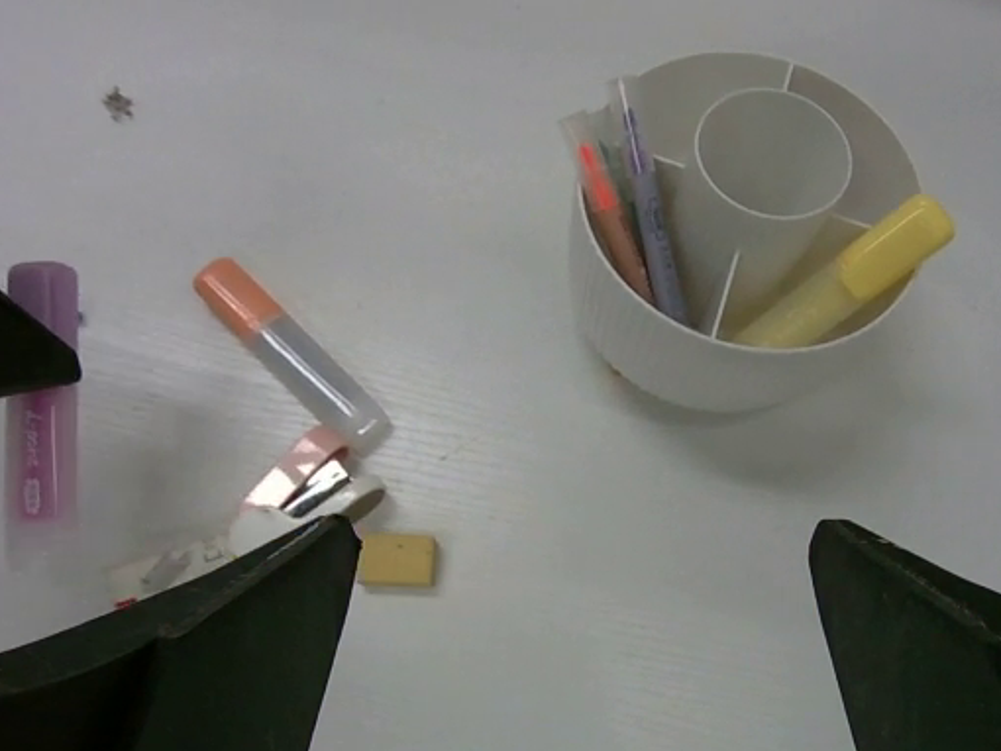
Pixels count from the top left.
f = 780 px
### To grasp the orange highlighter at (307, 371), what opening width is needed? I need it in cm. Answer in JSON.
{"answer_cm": 2.6}

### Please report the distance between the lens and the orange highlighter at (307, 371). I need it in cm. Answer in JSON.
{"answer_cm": 36.4}

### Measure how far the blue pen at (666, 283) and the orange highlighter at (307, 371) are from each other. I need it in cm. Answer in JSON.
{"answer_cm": 17.3}

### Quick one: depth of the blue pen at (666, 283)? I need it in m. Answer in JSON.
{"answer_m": 0.317}

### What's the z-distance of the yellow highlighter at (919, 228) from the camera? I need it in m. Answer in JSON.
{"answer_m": 0.297}

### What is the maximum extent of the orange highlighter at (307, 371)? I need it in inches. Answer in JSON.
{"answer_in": 4.7}

